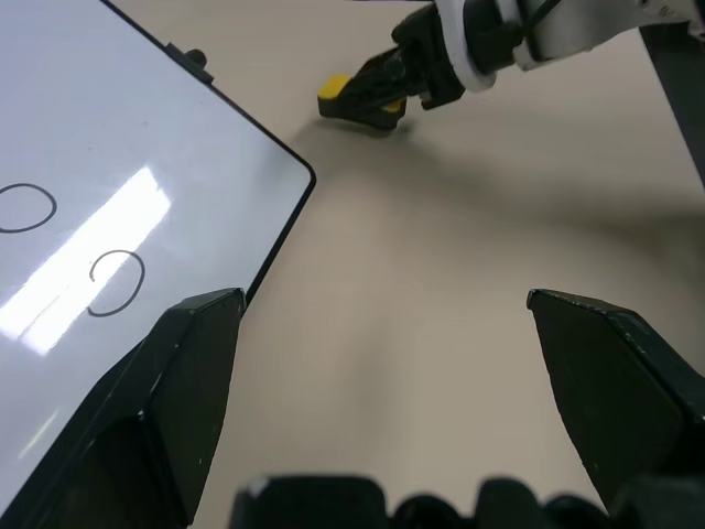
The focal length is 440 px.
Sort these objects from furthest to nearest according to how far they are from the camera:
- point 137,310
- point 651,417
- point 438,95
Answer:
point 438,95 → point 137,310 → point 651,417

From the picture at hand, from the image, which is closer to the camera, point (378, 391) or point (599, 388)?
point (599, 388)

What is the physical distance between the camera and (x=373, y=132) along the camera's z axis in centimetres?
35.2

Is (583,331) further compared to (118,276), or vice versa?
(118,276)

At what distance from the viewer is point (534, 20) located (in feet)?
0.734

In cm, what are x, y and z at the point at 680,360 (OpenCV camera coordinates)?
(5.0, 1.4, 6.5)

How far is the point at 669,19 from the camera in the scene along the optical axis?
0.212 m

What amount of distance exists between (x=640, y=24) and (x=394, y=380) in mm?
217

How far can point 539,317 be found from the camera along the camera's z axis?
10.1 cm

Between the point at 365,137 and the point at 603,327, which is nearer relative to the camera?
the point at 603,327

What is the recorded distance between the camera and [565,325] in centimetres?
8.8

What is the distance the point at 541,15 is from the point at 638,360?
0.219m

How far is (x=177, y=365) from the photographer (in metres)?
0.065

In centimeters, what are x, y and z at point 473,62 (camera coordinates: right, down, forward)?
(6.8, -11.5, 24.3)

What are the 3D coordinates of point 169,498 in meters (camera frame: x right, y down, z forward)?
(-0.027, 0.035, 0.064)

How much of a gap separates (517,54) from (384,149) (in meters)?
0.125

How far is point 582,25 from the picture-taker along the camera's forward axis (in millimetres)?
220

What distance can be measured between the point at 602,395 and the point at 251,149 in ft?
0.749

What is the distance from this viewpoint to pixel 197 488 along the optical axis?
0.073 m

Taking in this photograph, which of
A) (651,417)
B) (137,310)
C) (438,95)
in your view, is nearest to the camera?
(651,417)

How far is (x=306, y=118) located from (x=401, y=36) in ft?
0.407

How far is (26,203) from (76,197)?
1.8 centimetres

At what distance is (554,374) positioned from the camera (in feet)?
0.302
